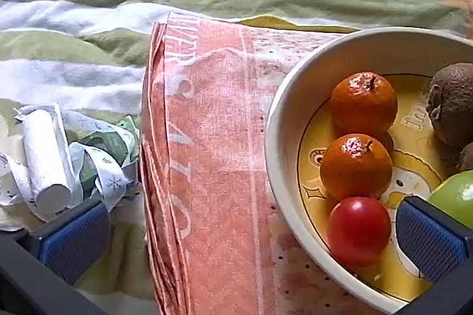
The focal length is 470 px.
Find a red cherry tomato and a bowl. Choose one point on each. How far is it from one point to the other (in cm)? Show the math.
Red cherry tomato: pixel (359, 230), depth ≈ 20.7 cm
Bowl: pixel (405, 55), depth ≈ 30.5 cm
Offset across the image ≈ 10.4 cm
Depth offset = 30.5 − 20.7 = 9.8 cm
Distance = √(offset across the image² + depth offset²) = √(10.4² + 9.8²) = 14.3 cm
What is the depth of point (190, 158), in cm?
26.5
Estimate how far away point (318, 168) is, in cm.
25.7
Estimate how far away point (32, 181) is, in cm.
42.9
